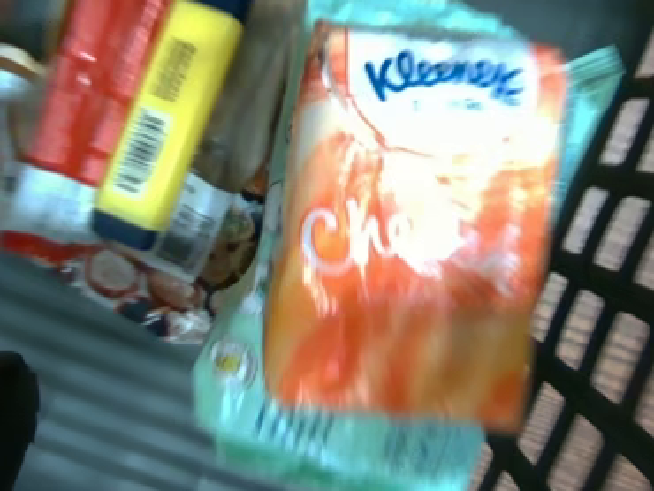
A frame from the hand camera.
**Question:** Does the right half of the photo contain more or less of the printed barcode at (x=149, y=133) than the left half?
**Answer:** Less.

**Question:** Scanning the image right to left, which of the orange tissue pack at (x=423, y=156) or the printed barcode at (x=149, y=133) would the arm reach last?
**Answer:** The printed barcode.

